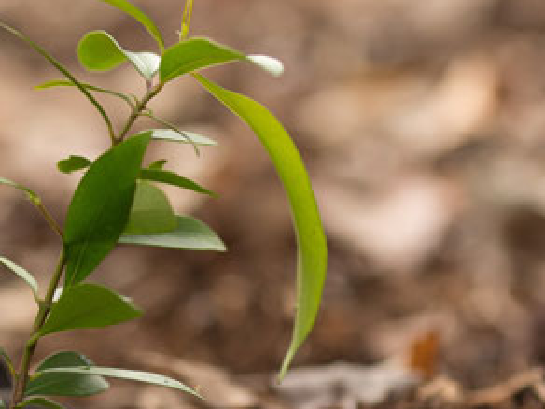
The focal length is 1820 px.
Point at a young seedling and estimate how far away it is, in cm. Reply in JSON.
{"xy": [111, 215], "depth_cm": 52.9}
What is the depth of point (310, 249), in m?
0.523
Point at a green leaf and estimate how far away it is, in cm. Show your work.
Location: (299, 211)
Opposite edges: (258, 103), (307, 335)
Apparent size = √((307 − 258)² + (335 − 103)²) = 237 px
Physical size ≈ 6.8 cm
Distance from the camera = focal length × physical size / apparent size = 1820 × 6.8 / 237 = 52.2 cm
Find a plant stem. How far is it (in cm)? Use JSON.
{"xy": [32, 348], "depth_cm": 53.8}
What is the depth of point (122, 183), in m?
0.523
